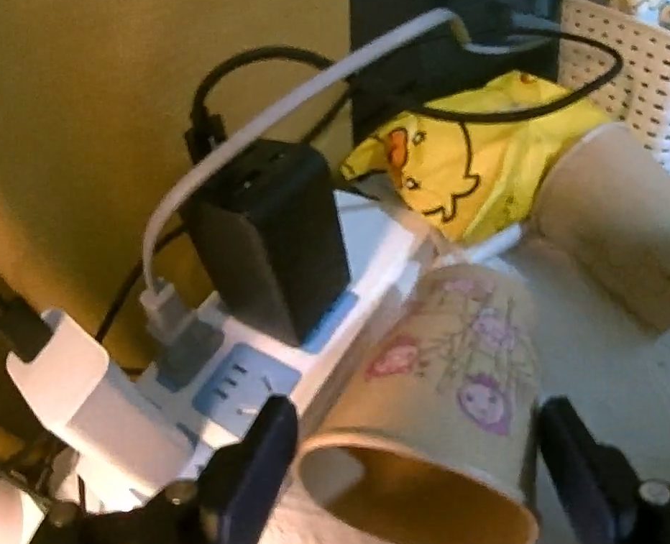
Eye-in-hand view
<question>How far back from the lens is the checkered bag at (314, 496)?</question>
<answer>Can't see any checkered bag</answer>
<question>what is the distance from camera to the yellow duck bag at (476, 161) minus the distance to the point at (230, 59)</question>
<answer>6.0 cm</answer>
<question>Find the flower-printed paper cup. Give the pixel, then the depth in cm.</question>
<answer>(454, 398), 9.6 cm</answer>
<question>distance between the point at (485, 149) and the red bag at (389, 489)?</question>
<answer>Not in view</answer>
